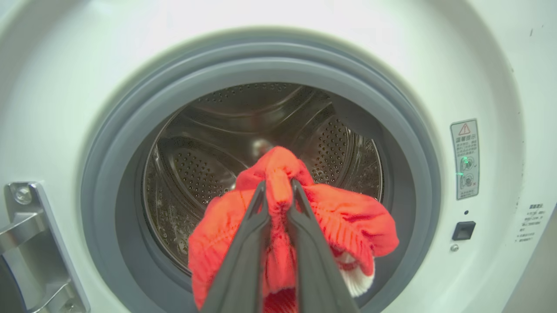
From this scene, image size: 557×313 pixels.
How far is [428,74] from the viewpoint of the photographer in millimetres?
157

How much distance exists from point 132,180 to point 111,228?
0.042m

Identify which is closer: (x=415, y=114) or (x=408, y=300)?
(x=415, y=114)

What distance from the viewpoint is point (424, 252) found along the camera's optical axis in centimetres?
21.3

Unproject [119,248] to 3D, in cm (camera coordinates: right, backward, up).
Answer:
(-13.6, -17.4, -8.3)

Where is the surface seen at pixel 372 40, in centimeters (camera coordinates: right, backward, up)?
(6.5, -14.5, 7.8)

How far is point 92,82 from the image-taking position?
0.433 ft

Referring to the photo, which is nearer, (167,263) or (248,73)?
(248,73)

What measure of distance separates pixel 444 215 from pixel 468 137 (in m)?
0.080

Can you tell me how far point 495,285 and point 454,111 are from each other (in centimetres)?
21.3

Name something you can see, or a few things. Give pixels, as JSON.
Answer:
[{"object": "steel drum", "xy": [209, 144]}, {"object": "grey rubber ring", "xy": [109, 164]}]

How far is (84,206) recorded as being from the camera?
0.511 feet

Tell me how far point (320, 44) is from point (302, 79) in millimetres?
27

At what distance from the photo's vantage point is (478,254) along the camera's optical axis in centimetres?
21.8

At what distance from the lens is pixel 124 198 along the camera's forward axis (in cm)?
17.6

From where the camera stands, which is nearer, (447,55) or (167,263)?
(447,55)

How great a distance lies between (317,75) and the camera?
148 millimetres

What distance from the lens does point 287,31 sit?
0.453ft
